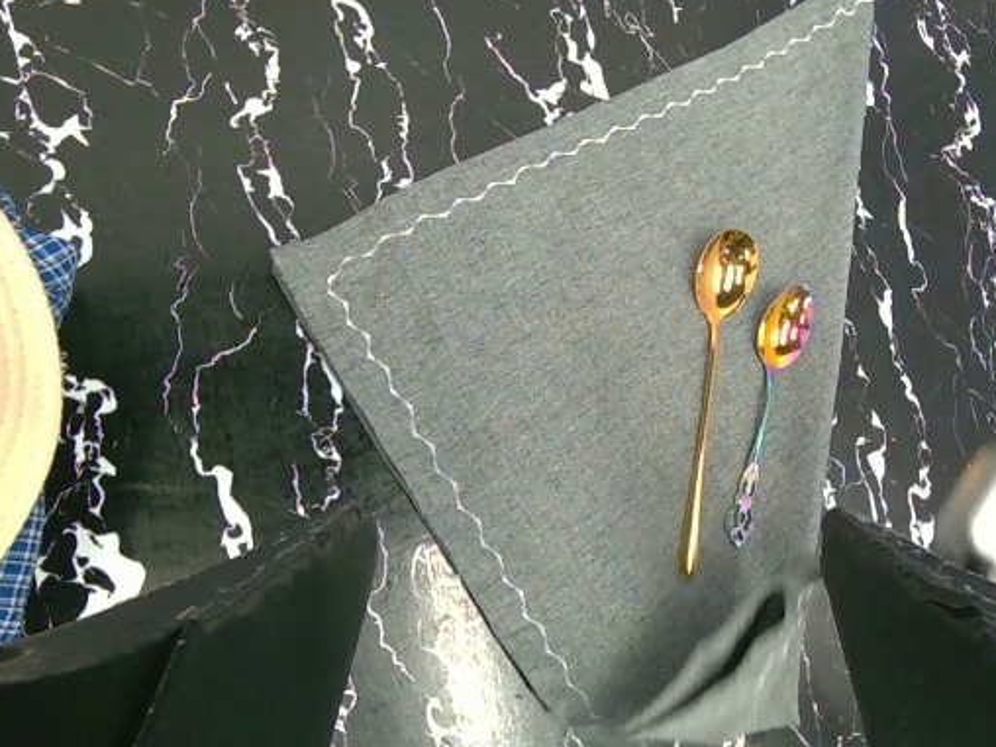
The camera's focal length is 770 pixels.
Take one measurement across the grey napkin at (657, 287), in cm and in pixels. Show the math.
Physical size ≈ 32.1 cm
Edges: (575, 117), (807, 595)
Apparent size = √((807 − 575)² + (595 − 117)²) = 531 px
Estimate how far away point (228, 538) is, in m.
0.35
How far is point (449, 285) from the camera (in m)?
0.41
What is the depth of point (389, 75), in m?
0.41
